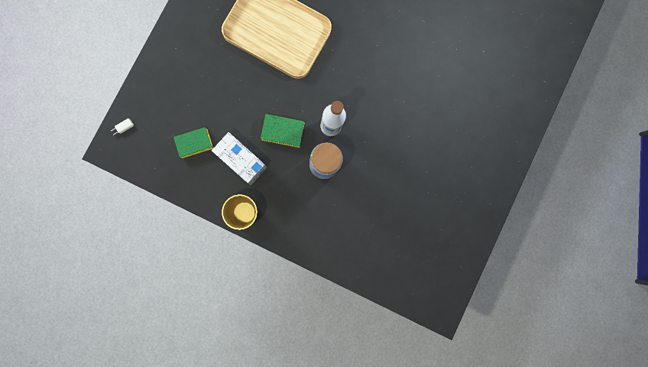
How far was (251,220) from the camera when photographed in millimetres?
1307

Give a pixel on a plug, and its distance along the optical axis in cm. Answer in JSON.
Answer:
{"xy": [123, 126], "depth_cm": 130.6}

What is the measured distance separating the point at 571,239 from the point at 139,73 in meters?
1.897

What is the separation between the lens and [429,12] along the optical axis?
1.392 meters

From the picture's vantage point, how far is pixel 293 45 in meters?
1.361

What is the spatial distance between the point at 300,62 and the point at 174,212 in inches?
39.66

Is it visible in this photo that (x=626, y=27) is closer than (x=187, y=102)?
No

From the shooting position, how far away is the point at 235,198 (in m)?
1.237

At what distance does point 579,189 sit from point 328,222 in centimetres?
139.9

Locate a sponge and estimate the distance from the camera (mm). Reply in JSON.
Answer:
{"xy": [282, 131], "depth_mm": 1318}

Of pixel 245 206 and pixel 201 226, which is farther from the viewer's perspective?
pixel 201 226

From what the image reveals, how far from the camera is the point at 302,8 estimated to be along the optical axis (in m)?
1.370

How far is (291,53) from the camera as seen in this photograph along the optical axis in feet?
4.458

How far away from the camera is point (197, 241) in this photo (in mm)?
2026

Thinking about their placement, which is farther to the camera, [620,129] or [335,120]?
[620,129]

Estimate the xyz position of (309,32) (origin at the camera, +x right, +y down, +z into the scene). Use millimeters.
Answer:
(-43, -439, 1366)

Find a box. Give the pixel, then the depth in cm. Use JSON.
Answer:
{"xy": [239, 158], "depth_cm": 125.3}

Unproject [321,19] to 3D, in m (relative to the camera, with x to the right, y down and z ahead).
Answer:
(-0.008, -0.479, 1.371)

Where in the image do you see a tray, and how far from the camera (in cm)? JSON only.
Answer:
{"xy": [278, 33], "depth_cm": 136.1}

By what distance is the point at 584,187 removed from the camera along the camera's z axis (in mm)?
2131

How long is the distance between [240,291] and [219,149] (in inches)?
37.43
